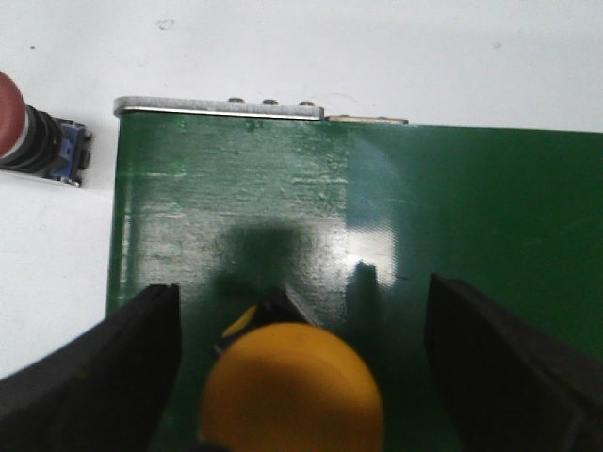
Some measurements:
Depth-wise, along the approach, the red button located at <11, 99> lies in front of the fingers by 8 cm.
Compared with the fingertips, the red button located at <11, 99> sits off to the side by 10 cm to the left.
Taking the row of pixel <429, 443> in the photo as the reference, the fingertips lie above it.
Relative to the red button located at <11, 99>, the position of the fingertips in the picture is lower.
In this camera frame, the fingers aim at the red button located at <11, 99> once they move up.
